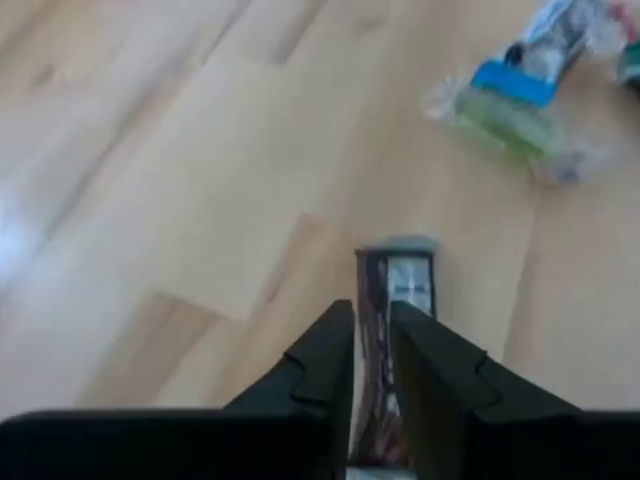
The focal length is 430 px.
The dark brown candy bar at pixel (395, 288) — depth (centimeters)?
14.6 cm
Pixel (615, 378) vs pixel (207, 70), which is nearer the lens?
pixel (615, 378)
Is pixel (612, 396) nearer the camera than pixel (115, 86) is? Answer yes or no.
yes
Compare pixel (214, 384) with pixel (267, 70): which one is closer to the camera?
pixel (214, 384)
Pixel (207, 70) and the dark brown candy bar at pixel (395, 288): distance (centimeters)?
15.5 cm
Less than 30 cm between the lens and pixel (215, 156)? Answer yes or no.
yes
